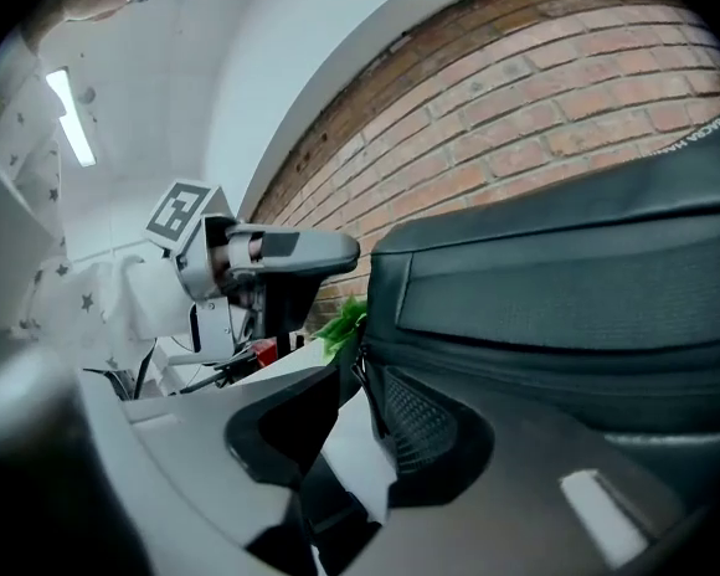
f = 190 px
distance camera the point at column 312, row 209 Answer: approximately 66.1cm
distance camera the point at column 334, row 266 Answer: approximately 14.8cm
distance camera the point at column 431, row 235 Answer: approximately 11.4cm
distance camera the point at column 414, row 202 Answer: approximately 39.7cm
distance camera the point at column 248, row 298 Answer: approximately 17.2cm
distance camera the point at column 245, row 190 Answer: approximately 73.1cm
